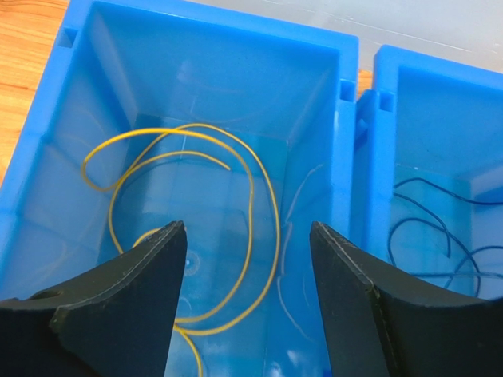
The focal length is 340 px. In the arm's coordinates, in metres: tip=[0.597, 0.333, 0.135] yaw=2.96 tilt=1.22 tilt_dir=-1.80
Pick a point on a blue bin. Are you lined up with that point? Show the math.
Blue bin: pixel (479, 131)
Going straight down, the gripper lands at: (232, 261)
Offset right in the picture ≈ 0.159 m
Offset up in the picture ≈ 0.078 m
Picture right, in the arm's axes = (cos(yaw), sin(yaw)) = (cos(2.96), sin(2.96)) = (-0.984, 0.181)
Picture up, in the arm's axes = (-sin(yaw), cos(yaw)) = (-0.181, -0.984)
Move = offset right × picture right + offset up × picture up = 0.159 × (-0.984, 0.181) + 0.078 × (-0.181, -0.984) = (-0.171, -0.048) m
Target = tip + move = (0.597, 0.333) + (-0.171, -0.048) = (0.426, 0.285) m
Length of the move = √((-0.171)² + (-0.048)²) = 0.178 m
Lined up (within 0.02 m)? 0.178 ≥ 0.02, so no
